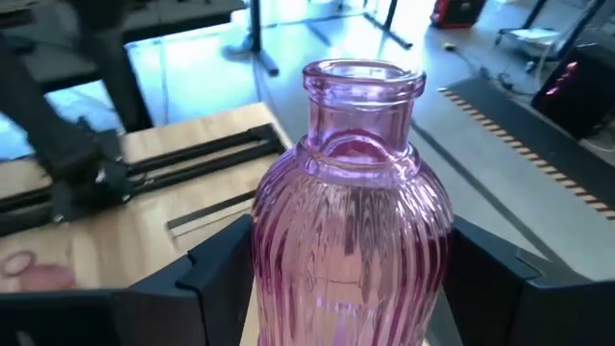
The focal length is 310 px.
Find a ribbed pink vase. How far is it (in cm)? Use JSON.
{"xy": [353, 215], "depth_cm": 7.8}
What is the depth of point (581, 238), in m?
1.648
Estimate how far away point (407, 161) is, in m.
0.085
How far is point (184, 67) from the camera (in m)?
2.391
